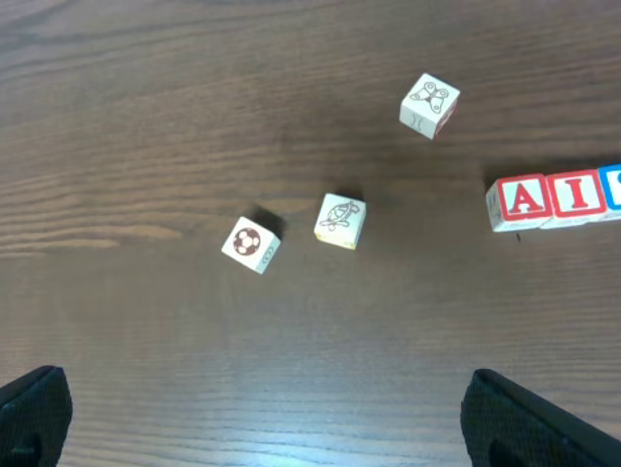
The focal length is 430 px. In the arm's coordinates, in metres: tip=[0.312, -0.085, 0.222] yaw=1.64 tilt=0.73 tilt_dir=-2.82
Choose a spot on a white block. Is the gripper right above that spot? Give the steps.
White block: pixel (251, 245)
Spot straight below the gripper: (330, 360)
Gap right in the picture ≈ -0.052 m
Gap up in the picture ≈ 0.082 m
Picture right, in the arm's axes = (cos(yaw), sin(yaw)) = (cos(1.64), sin(1.64)) = (-0.069, 0.998)
Picture up, in the arm's axes = (-sin(yaw), cos(yaw)) = (-0.998, -0.069)
Move = gap right × picture right + gap up × picture up = -0.052 × (-0.069, 0.998) + 0.082 × (-0.998, -0.069) = (-0.078, -0.058) m
Target = tip + move = (0.312, -0.085) + (-0.078, -0.058) = (0.234, -0.143) m
Distance to move = √((-0.078)² + (-0.058)²) = 0.097 m
Lined up (within 0.02 m)? 0.097 ≥ 0.02, so no
